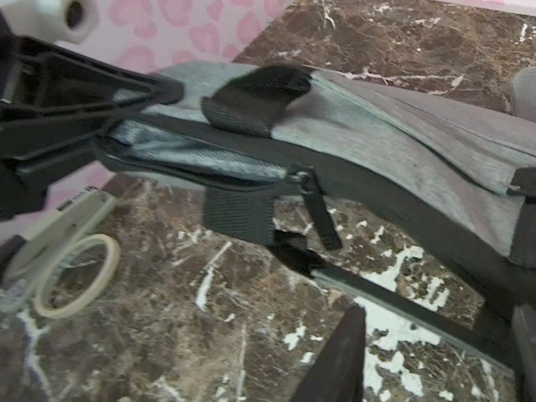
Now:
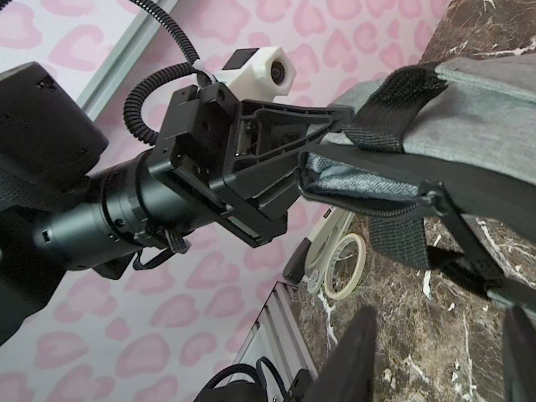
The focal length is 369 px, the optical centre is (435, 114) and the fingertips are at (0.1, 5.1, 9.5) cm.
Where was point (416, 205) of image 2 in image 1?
[279, 184]
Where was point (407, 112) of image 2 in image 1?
[274, 104]
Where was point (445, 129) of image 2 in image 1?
[314, 127]
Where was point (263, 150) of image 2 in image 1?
[47, 104]
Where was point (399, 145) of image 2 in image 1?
[267, 131]
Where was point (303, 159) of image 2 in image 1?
[110, 126]
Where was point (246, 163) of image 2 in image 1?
[19, 114]
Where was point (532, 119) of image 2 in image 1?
[388, 134]
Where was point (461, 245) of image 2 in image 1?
[308, 224]
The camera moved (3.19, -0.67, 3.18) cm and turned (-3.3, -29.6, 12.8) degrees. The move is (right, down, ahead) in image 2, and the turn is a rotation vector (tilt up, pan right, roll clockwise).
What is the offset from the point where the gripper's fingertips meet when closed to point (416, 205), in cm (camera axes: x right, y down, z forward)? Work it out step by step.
Same point in image 1: (279, 184)
Lens distortion: small
Without the rotation = (279, 184) rotated by (3.3, 29.6, -12.8) degrees = (493, 168)
Parallax in x = 493 − 416 = 77 px
Pixels from centre = 493 − 435 = 58 px
Depth = (focal length × move right − pixels from centre × move ahead) ÷ parallax = (369 × 3.19 − 58 × 3.18) ÷ 77 = (1177.11 − 184.44) ÷ 77 = 992.67 ÷ 77 = 12.9 cm
Right of the camera ≈ -0.7 cm
Down from the camera ≈ 3.0 cm
Offset = (right, down, depth) − fingertips = (-0.7, 3.0, 12.9) − (0.1, 5.1, 9.5) = (-0.8, -2.1, 3.4) cm
Would the fingertips close on that exact spot? no
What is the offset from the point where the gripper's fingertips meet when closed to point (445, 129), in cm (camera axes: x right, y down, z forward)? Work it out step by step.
Same point in image 1: (314, 127)
Lens distortion: small
Without the rotation = (314, 127) rotated by (3.3, 29.6, -12.8) degrees = (512, 110)
Parallax in x = 512 − 445 = 67 px
Pixels from centre = 512 − 435 = 77 px
Depth = (focal length × move right − pixels from centre × move ahead) ÷ parallax = (369 × 3.19 − 77 × 3.18) ÷ 67 = (1177.11 − 244.86) ÷ 67 = 932.25 ÷ 67 = 13.9 cm
Right of the camera = (x − centre x) × depth ÷ focal length = (445 − 435) × 13.9 ÷ 369 = 0.4 cm
Down from the camera = (y − centre y) × depth ÷ focal length = (129 − 114) × 13.9 ÷ 369 = 0.6 cm
Offset = (right, down, depth) − fingertips = (0.4, 0.6, 13.9) − (0.1, 5.1, 9.5) = (0.3, -4.5, 4.4) cm
Would the fingertips close on that exact spot? no
